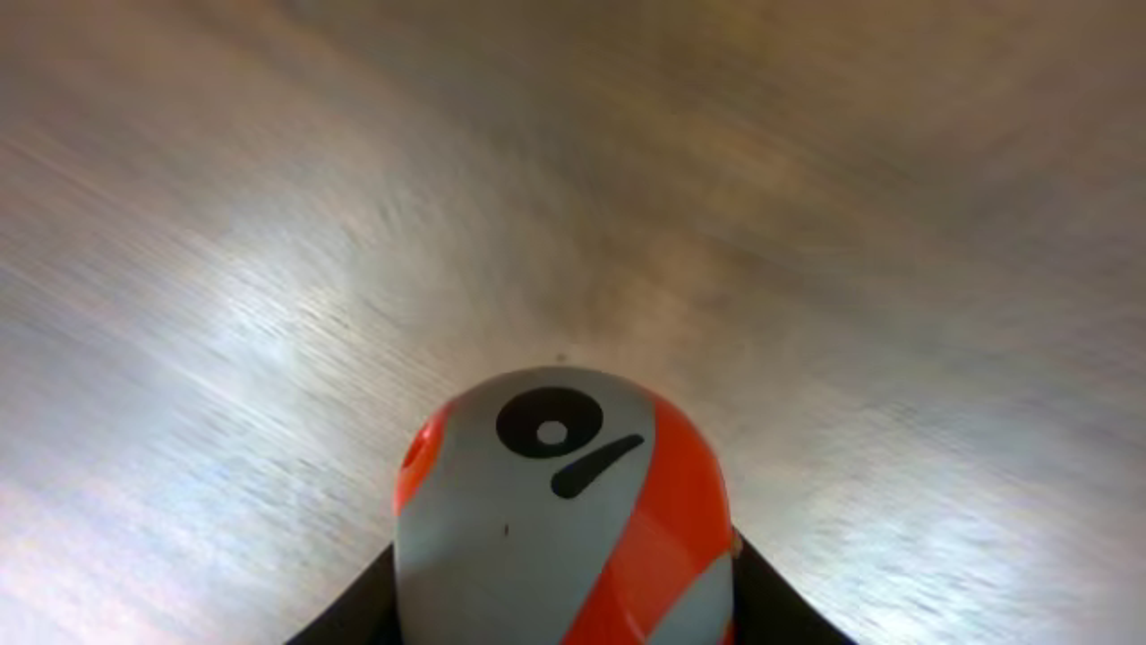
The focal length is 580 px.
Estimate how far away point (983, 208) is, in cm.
10.5
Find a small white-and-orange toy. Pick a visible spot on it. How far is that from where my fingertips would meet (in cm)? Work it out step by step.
Where the fingertips would meet: at (568, 529), depth ≈ 9.5 cm
Small white-and-orange toy: at (564, 511), depth ≈ 6.6 cm
Forward = object depth - fingertip depth = 6.6 - 9.5 = -2.9 cm
Right of the fingertips ≈ 0.0 cm
Down from the fingertips ≈ -1.2 cm
Distance = sqrt(forward^2 + right^2 + down^2) = sqrt((-2.9)^2 + 0.0^2 + (-1.2)^2) = 3.1 cm
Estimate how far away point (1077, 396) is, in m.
0.113
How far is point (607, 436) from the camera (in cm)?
7.3
